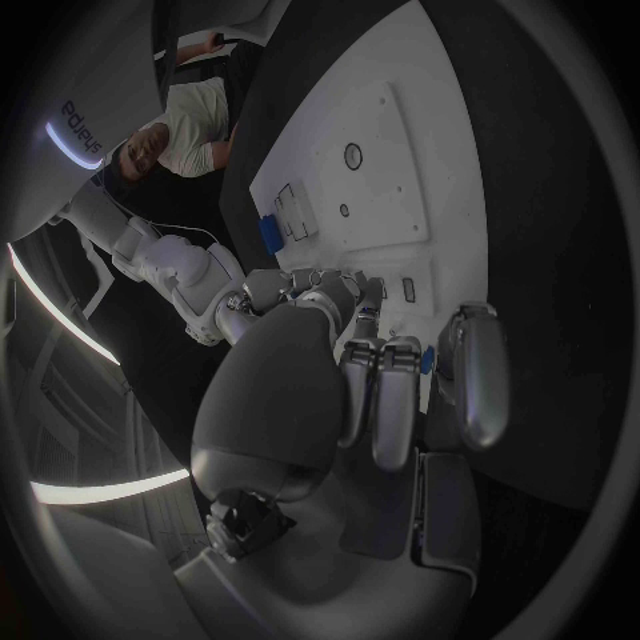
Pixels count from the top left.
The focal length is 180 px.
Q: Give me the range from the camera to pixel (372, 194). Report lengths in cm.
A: 15.4
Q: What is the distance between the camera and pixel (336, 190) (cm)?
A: 18.3
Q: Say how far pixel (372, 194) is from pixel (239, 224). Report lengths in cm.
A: 46.9
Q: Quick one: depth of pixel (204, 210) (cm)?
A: 96.2
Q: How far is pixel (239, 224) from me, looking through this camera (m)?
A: 0.488
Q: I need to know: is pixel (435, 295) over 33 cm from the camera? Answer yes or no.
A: no
